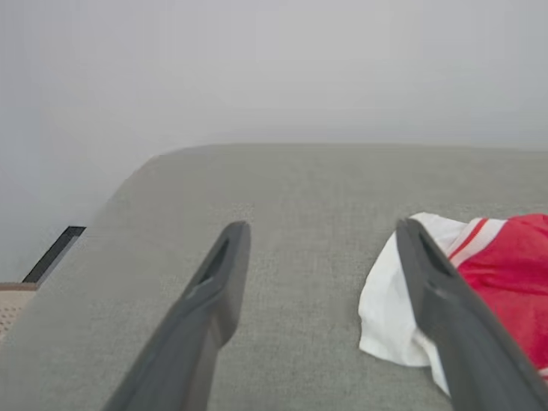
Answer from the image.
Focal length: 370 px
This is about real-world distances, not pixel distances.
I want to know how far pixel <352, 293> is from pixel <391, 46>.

0.370 meters

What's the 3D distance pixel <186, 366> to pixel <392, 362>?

0.200 meters

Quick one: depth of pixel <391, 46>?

0.484 meters

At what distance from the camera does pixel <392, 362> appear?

0.231 meters

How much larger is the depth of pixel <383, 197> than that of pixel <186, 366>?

0.287 meters

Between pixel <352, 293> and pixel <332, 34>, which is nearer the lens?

pixel <352, 293>

